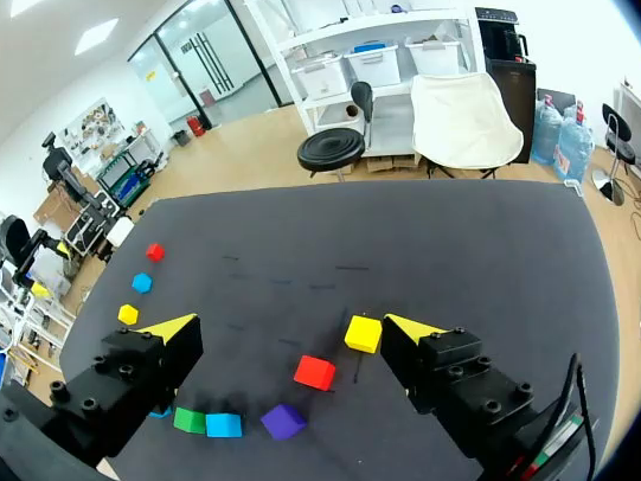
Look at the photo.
the yellow cube at 364,334 camera depth: 238 millimeters
point 286,78 compared to point 180,93, nearer: Point 286,78
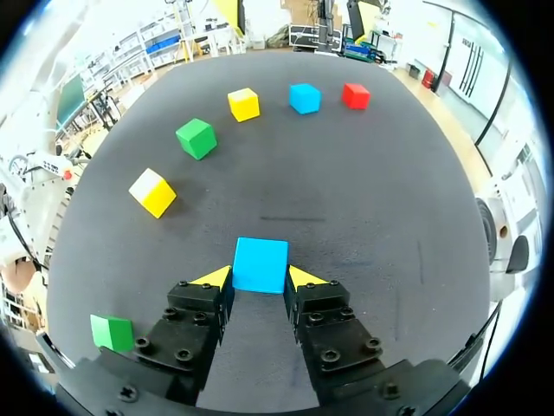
the blue cube at 260,264 camera depth: 99 millimeters
point 331,223 compared to point 151,158, nearer: Point 331,223
